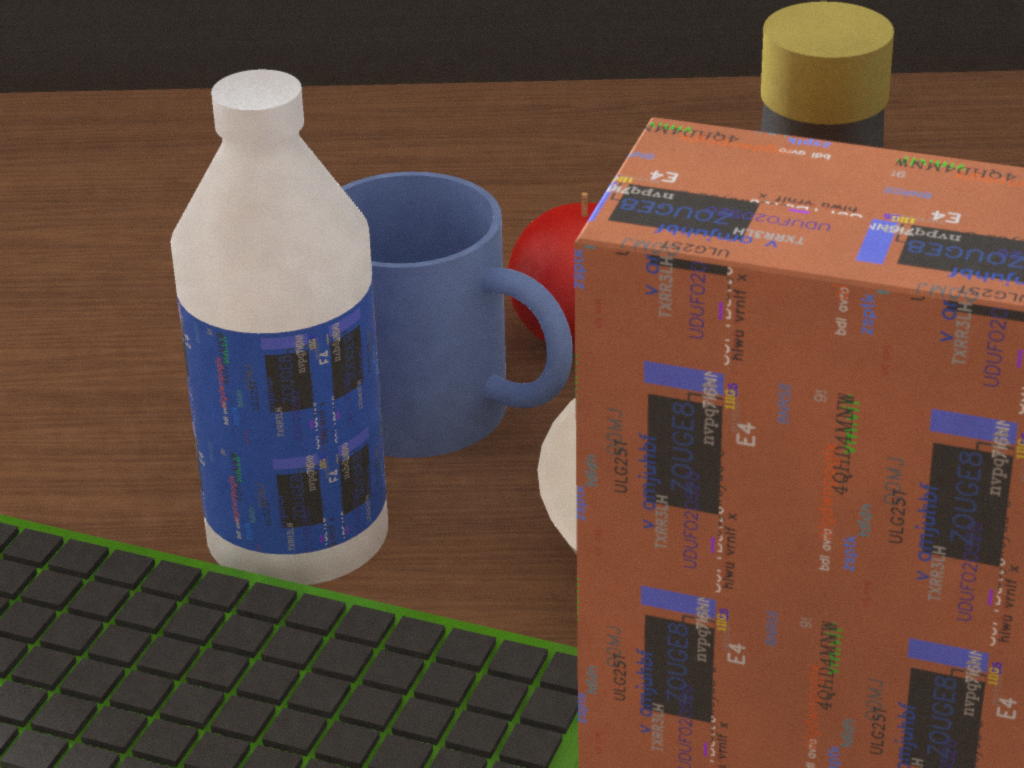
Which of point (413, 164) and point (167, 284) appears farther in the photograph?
point (413, 164)

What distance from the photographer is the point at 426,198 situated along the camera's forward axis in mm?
924

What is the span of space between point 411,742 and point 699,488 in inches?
11.54

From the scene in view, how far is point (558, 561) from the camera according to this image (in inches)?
33.55

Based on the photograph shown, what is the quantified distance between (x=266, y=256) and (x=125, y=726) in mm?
163

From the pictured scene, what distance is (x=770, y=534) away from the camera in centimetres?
48.1

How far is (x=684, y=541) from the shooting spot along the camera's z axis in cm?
49.0

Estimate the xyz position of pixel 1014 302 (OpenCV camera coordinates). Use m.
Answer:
(0.095, -0.015, 0.434)

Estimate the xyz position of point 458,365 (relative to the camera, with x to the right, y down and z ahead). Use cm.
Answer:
(-2.1, -0.7, 89.1)

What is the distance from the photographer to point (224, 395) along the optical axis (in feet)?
2.628

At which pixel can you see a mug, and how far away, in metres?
(447, 313), 0.875 metres

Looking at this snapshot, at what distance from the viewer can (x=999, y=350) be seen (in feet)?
1.440

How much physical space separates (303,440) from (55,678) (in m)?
0.118

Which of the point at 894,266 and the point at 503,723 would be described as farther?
the point at 503,723

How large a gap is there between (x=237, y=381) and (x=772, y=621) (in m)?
0.341

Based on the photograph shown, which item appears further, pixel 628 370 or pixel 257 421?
pixel 257 421

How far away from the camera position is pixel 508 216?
1066mm

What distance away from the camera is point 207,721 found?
0.762 m
